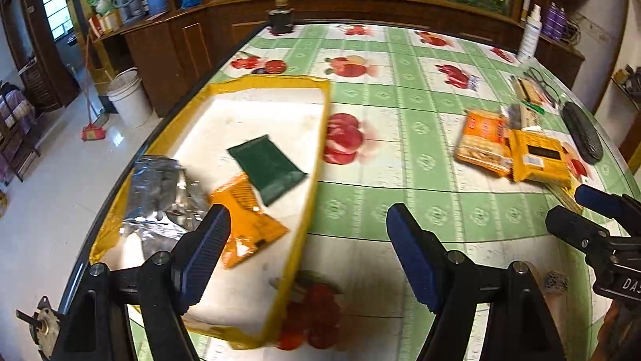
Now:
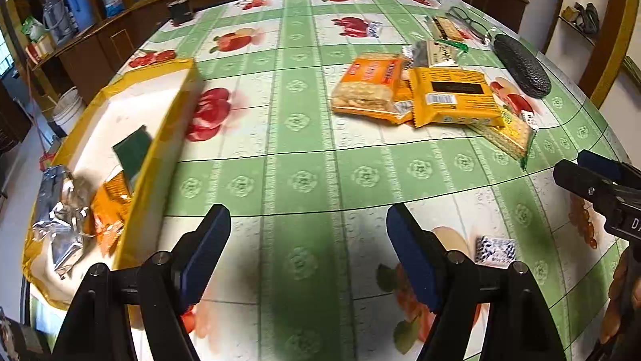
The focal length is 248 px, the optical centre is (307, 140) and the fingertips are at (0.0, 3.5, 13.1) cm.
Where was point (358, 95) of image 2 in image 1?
[481, 150]
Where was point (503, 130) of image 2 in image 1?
[569, 191]
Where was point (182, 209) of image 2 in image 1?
[326, 229]
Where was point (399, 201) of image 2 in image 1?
[501, 239]
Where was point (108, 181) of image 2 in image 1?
[231, 186]
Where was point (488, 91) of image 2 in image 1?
[563, 157]
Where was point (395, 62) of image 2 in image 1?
[501, 123]
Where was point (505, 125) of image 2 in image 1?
[571, 187]
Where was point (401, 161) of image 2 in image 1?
[502, 207]
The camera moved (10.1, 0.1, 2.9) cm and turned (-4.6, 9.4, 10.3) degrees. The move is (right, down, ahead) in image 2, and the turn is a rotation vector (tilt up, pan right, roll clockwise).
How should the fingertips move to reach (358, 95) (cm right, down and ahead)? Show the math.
Same point in image 1: (481, 150)
Lens distortion: too large to triangulate
Depth by eye ≈ 21.6 cm
Right of the camera = (x − centre x) × depth / focal length = (358 − 307) × 21.6 / 248 = 4.4 cm
Down from the camera = (y − centre y) × depth / focal length = (95 − 140) × 21.6 / 248 = -3.9 cm
From the fingertips = (right, down, depth) − fingertips = (4.4, -3.9, 21.6) − (0.0, 3.5, 13.1) = (4.4, -7.4, 8.5) cm
Between the fingers? no
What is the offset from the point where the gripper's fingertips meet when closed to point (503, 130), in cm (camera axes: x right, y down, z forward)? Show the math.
Same point in image 1: (569, 191)
Lens distortion: too large to triangulate
Depth by eye ≈ 19.5 cm
Right of the camera ≈ 20.0 cm
Down from the camera ≈ -1.0 cm
From the fingertips = (right, down, depth) − fingertips = (20.0, -1.0, 19.5) − (0.0, 3.5, 13.1) = (20.0, -4.5, 6.4) cm
Between the fingers? no
